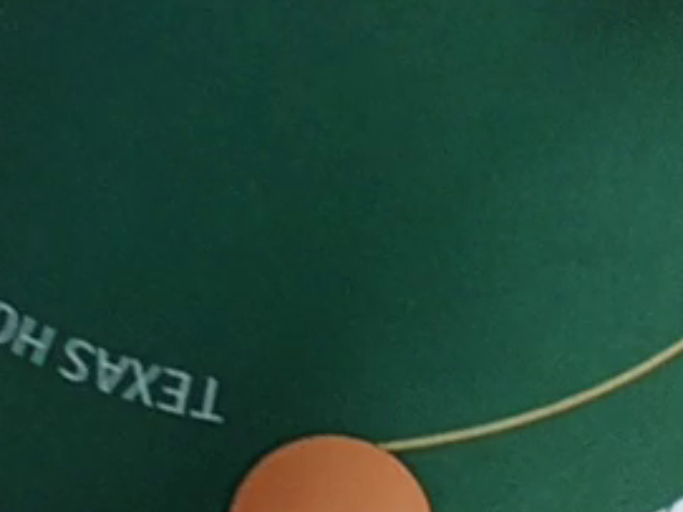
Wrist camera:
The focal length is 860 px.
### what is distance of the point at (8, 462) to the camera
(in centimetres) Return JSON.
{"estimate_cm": 20.5}

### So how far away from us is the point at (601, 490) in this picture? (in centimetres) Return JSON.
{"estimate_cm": 20.6}

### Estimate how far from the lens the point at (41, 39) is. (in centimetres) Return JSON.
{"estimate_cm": 22.8}

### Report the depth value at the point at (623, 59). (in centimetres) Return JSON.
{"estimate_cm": 22.9}

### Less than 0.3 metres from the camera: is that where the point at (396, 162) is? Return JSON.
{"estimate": true}

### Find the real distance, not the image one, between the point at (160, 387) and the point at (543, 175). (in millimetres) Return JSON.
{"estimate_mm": 113}

